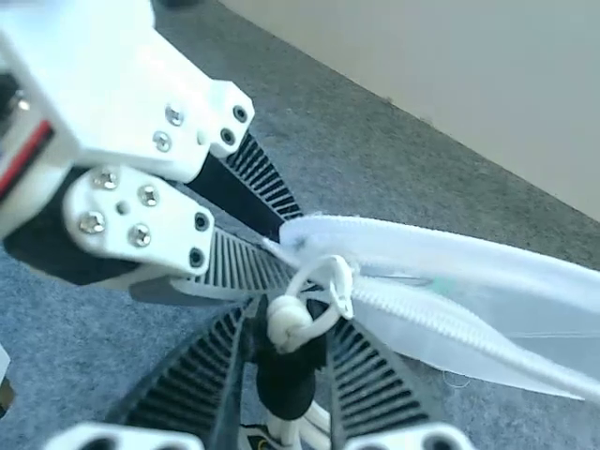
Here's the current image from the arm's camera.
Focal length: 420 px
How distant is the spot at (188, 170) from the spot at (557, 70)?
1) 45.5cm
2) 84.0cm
1
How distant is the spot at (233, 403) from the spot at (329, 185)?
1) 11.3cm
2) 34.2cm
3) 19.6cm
2
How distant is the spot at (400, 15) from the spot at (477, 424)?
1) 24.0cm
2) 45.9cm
2
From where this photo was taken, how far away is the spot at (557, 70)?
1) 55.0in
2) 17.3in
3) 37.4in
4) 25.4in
2
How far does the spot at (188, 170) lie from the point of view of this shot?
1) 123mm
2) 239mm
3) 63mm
1
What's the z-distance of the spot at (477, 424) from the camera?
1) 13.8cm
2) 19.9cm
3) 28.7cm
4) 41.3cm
3
